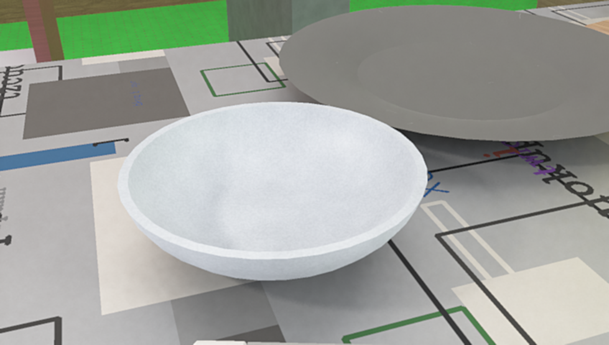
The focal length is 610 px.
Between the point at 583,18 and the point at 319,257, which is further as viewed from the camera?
the point at 583,18

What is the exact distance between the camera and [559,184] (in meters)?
0.230

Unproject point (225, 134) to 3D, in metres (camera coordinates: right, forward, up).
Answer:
(-0.030, 0.231, 0.014)

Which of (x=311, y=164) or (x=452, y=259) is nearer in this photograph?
(x=452, y=259)

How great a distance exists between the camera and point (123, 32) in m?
3.209

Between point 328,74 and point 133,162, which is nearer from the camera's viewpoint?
point 133,162

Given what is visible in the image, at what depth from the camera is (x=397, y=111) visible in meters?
0.261

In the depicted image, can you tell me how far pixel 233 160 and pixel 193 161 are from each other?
15 millimetres

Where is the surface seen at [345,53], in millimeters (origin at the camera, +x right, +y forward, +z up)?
(22, 331, 64)

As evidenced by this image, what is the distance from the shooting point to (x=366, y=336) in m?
0.164

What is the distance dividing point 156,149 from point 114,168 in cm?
3.9

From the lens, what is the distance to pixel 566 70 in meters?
0.317

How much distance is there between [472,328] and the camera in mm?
166

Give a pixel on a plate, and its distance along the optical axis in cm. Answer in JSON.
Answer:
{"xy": [457, 71], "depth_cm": 31.9}

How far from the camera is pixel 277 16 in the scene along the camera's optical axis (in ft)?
5.848

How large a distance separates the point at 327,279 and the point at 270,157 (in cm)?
6.5

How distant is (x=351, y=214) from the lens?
0.675ft

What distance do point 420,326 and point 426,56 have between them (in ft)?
0.672
